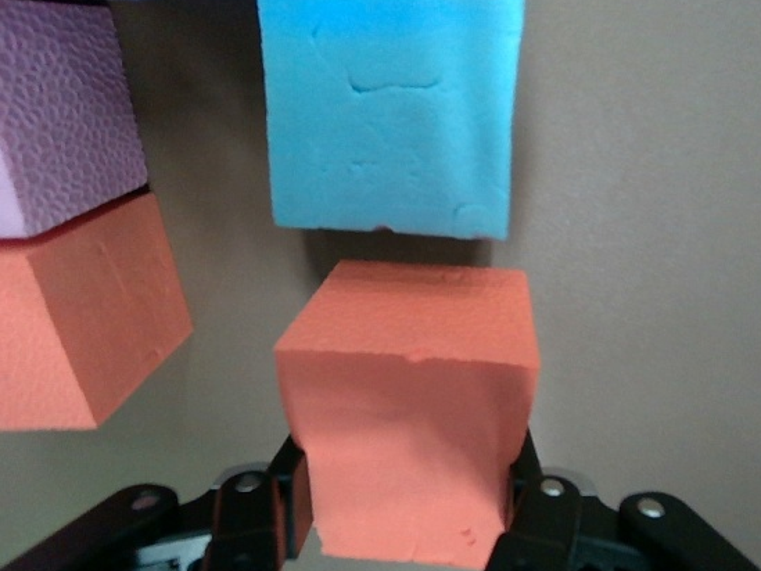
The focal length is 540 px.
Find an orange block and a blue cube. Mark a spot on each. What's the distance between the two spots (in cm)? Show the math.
Orange block: at (408, 365), depth ≈ 11.3 cm
Blue cube: at (390, 81), depth ≈ 12.5 cm
Offset across the image ≈ 6.4 cm
Depth offset = 12.5 − 11.3 = 1.2 cm
Distance = √(offset across the image² + depth offset²) = √(6.4² + 1.2²) = 6.5 cm
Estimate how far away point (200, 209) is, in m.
0.202
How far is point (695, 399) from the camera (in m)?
0.223
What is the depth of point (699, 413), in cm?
22.5
